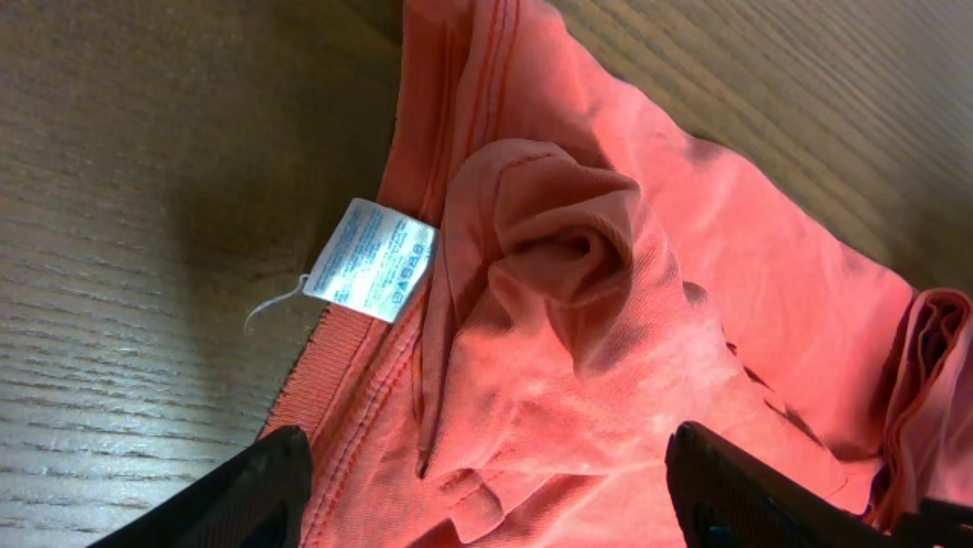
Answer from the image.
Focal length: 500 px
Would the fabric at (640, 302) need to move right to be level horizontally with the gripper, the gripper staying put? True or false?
false

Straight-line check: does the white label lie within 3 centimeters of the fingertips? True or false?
false

